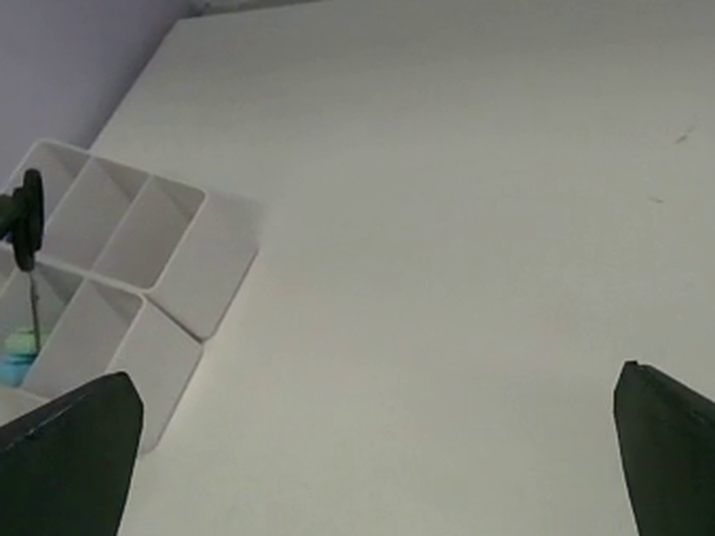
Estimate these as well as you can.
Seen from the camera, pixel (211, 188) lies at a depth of 0.764 m.
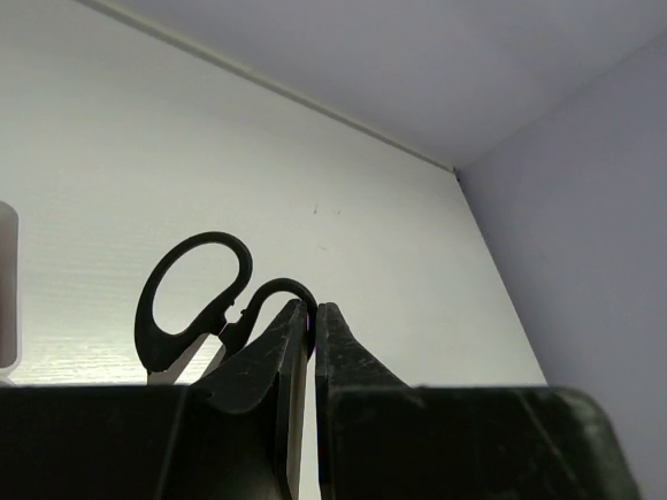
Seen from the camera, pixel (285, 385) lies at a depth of 0.087 m.
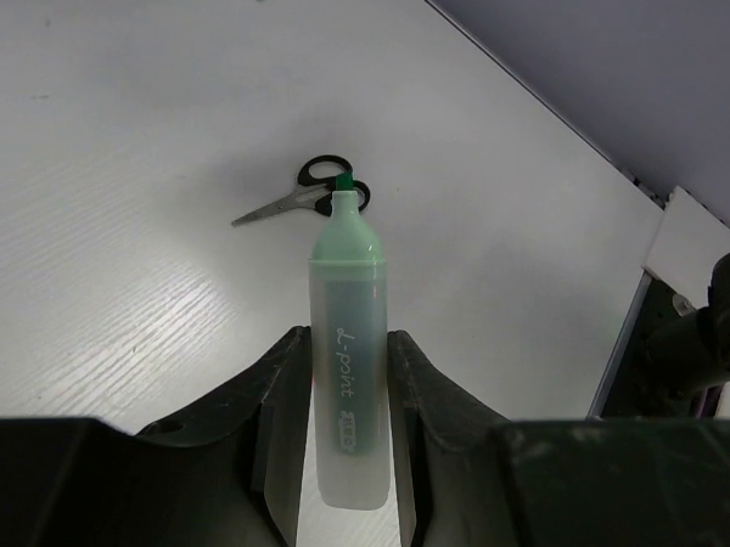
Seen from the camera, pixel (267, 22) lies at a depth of 0.465 m.
